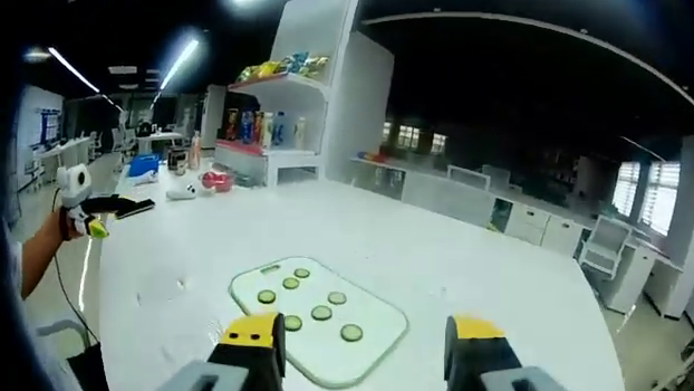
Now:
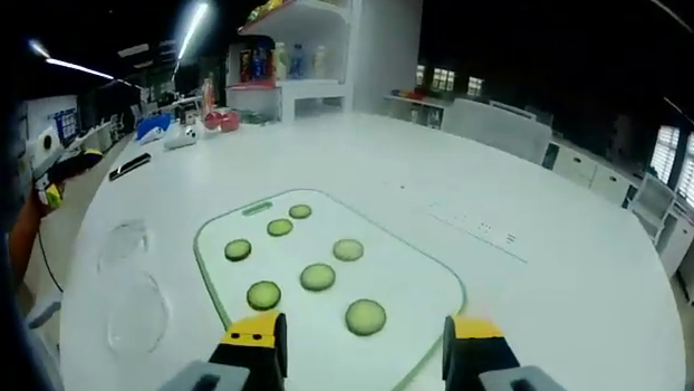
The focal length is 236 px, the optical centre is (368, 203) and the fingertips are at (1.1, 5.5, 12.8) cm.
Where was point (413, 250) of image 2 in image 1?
[377, 298]
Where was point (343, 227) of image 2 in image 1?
[332, 284]
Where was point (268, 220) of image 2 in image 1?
[282, 278]
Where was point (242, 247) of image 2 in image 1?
[269, 295]
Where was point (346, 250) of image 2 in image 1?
[336, 298]
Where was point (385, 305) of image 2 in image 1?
[362, 327]
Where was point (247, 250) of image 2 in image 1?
[273, 297]
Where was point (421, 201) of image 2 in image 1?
[382, 266]
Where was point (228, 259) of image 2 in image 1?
[261, 302]
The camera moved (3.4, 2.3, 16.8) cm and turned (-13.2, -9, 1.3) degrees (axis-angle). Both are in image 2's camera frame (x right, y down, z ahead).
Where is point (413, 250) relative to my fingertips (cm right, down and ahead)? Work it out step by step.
In image 1: (377, 298)
Lens distortion: too large to triangulate
Depth by eye ≈ 25.3 cm
Right of the camera ≈ 5.0 cm
Down from the camera ≈ 5.2 cm
From the fingertips = (right, down, depth) - fingertips = (5.0, 5.2, 25.3) - (1.1, 5.5, 12.8) = (3.9, -0.3, 12.5) cm
Would closing now pinch that exact spot? no
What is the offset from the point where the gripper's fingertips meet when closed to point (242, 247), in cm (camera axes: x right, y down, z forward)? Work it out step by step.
In image 1: (269, 295)
Lens distortion: large, but it has little effect on this depth
Without the rotation = (269, 295) rotated by (13.2, 9, -1.3) degrees = (316, 235)
Shift in x = 316 - 242 = 74 px
Pixels from centre = 316 - 368 = -52 px
Depth = (focal length · move right - pixels from centre · move ahead) / shift = (236 · 3.4 - (-52) · 16.8) / 74 = (802.4 - (-873.6)) / 74 = 1676 / 74 = 22.6 cm
Right of the camera ≈ -13.5 cm
Down from the camera ≈ 4.7 cm
From the fingertips = (right, down, depth) - fingertips = (-13.5, 4.7, 22.6) - (1.1, 5.5, 12.8) = (-14.6, -0.8, 9.8) cm
Would closing now pinch that exact spot? no
